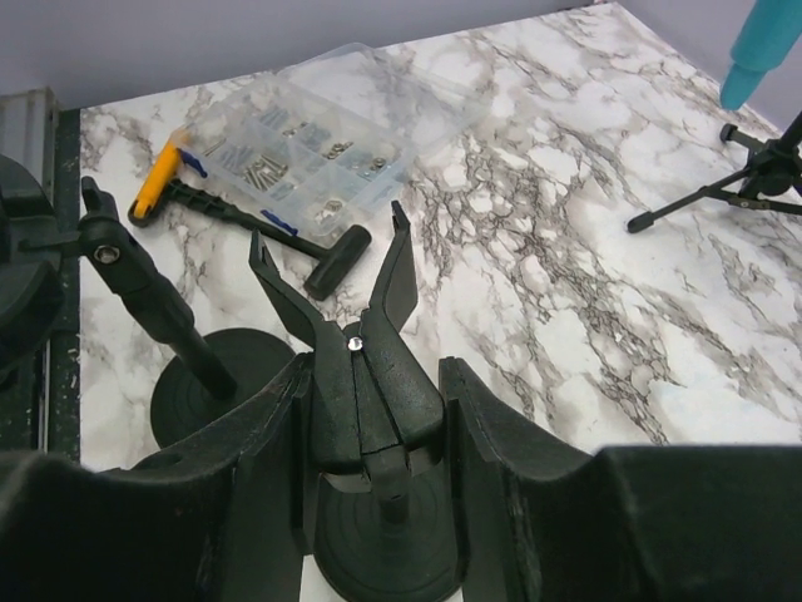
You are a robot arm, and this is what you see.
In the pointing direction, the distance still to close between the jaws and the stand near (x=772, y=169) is 10.2 inches.
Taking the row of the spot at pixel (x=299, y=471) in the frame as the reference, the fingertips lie above it.
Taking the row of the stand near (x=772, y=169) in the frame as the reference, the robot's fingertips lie below it.
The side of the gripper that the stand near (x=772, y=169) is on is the right.
